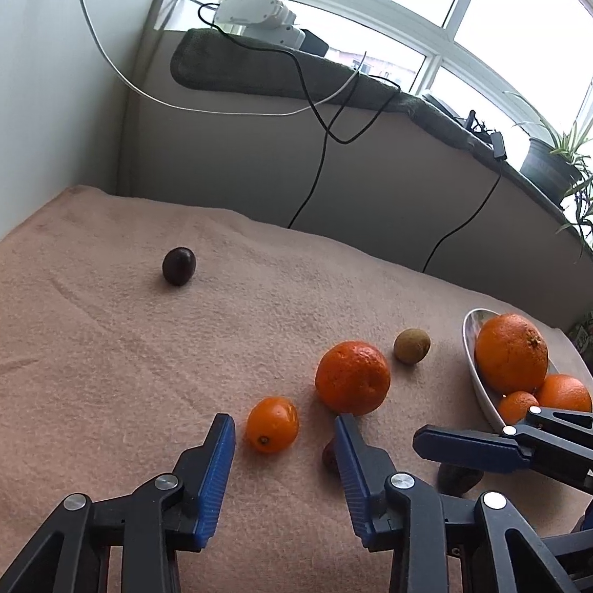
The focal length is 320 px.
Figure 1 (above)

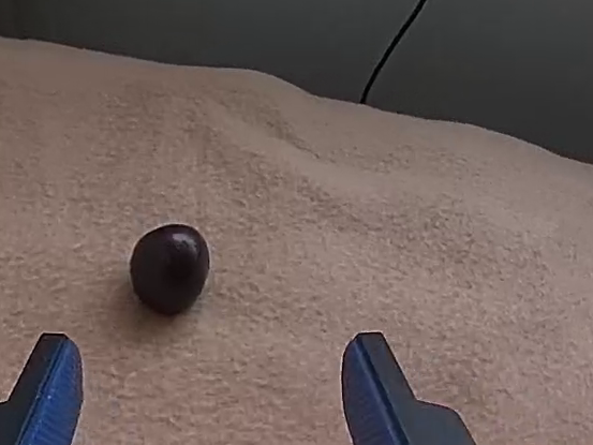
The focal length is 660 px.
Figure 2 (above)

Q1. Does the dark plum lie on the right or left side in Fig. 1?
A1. left

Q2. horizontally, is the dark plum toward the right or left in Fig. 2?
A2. left

